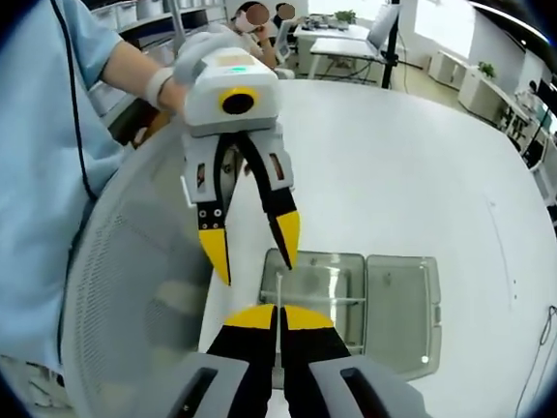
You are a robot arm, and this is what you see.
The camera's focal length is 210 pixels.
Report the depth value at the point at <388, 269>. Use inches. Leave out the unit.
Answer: 8.8
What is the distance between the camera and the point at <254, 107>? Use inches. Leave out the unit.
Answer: 5.3
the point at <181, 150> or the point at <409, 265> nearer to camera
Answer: point at <409, 265>
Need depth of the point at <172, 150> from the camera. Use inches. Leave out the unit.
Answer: 9.9
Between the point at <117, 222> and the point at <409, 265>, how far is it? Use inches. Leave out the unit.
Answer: 14.7
